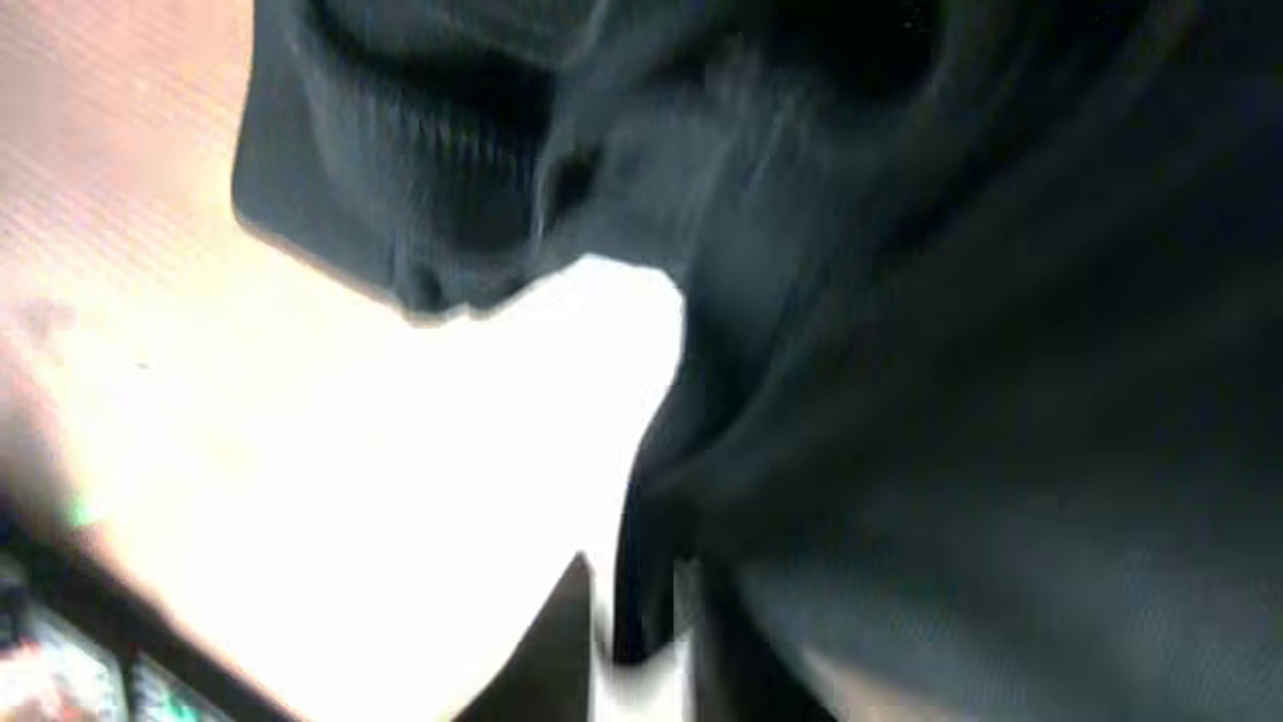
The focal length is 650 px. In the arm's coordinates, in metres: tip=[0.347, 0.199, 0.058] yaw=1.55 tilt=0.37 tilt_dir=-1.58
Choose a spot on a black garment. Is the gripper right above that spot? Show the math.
Black garment: at (947, 191)
Spot straight below the gripper: (735, 405)
Offset right in the image ≈ 0.035 m
Offset up in the image ≈ 0.050 m
Image right, in the arm's axes = (cos(yaw), sin(yaw)) = (cos(1.55), sin(1.55)) = (0.021, 1.000)
Image up, in the arm's axes = (-sin(yaw), cos(yaw)) = (-1.000, 0.021)
Move = offset right × image right + offset up × image up = 0.035 × (0.021, 1.000) + 0.050 × (-1.000, 0.021) = (-0.049, 0.036) m
Target = tip + move = (0.347, 0.199) + (-0.049, 0.036) = (0.298, 0.235) m
Distance to move = √((-0.049)² + 0.036²) = 0.061 m
Lined up (within 0.02 m)? 0.061 ≥ 0.02, so no
